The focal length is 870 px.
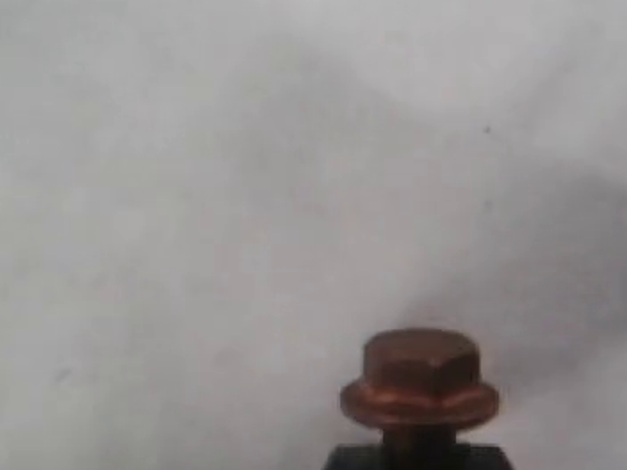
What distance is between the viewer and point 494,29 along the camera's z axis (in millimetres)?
133

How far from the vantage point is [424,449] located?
0.098 metres

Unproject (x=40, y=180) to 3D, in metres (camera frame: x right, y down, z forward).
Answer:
(-0.039, -0.008, 0.131)

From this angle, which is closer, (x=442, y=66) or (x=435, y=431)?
(x=435, y=431)

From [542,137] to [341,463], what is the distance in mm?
61

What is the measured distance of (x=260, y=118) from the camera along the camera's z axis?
0.433 ft

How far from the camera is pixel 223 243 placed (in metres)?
0.133

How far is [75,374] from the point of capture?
0.132 metres

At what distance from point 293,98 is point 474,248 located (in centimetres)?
3.6

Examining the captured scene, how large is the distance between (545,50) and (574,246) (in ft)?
0.102

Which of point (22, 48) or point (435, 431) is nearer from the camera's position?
point (435, 431)

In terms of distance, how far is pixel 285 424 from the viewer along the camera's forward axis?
13.5 cm

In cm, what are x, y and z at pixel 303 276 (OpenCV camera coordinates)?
(-0.1, 0.6, 13.4)

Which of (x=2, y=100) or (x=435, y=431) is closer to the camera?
(x=435, y=431)

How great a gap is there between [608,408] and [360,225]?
0.167 ft

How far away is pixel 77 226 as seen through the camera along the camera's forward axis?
0.131m

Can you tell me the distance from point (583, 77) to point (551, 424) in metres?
0.056

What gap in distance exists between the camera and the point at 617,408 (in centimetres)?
13.8

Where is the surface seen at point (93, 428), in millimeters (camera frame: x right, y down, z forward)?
(-32, 29, 133)

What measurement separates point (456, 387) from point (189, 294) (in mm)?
50

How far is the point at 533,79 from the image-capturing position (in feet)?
0.440
